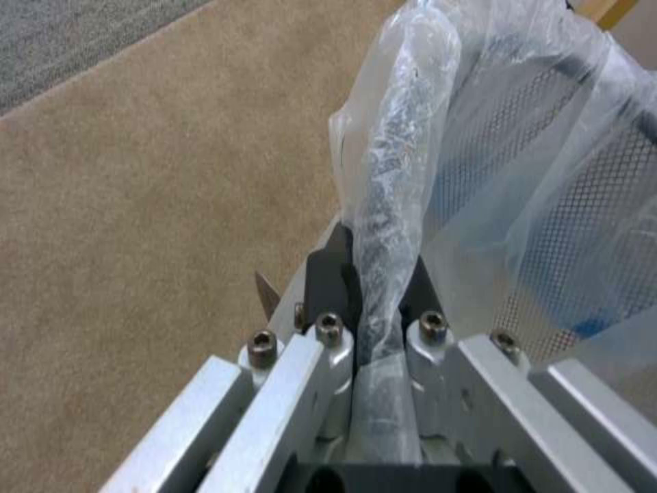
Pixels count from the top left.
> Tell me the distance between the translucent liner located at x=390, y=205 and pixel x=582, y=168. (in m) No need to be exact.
It's about 0.15 m.
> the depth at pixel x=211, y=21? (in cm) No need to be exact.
59 cm or so.
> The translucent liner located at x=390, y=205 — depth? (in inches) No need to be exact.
Its depth is about 4 in.
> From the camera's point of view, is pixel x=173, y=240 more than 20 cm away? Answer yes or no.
Yes.
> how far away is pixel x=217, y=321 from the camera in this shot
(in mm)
It's about 437 mm away.
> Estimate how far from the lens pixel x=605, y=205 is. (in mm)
It's about 192 mm away.
